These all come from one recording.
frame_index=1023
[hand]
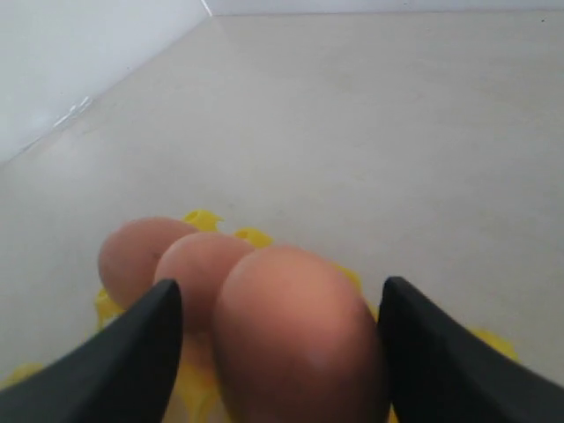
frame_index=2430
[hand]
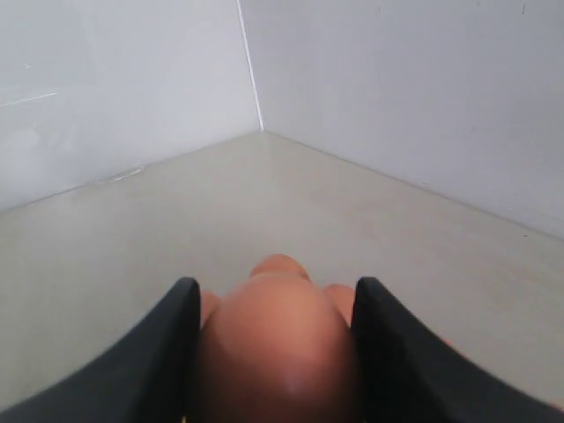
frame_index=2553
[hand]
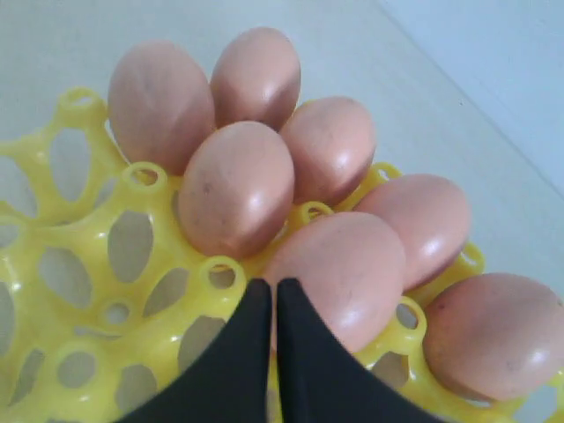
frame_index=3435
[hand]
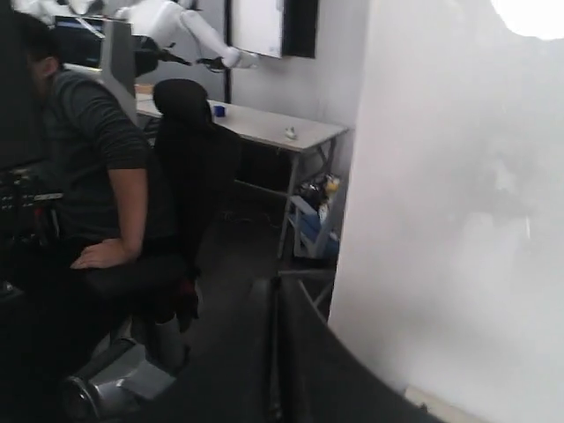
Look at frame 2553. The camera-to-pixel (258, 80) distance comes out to eighteen centimetres.
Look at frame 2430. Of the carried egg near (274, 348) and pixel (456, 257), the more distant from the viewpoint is pixel (456, 257).
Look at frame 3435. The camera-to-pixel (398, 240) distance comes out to seventy-seven centimetres.
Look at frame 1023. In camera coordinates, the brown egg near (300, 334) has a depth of nine centimetres.
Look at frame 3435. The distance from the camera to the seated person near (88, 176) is one hundred nine centimetres.
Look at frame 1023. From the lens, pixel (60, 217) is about thirty-nine centimetres away.
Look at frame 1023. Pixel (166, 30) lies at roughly sixty-six centimetres from the camera.
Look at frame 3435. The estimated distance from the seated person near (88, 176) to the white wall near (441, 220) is eighty-four centimetres.
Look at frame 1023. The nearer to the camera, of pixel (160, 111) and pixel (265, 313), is pixel (265, 313).
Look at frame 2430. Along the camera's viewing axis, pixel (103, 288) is forty centimetres out.
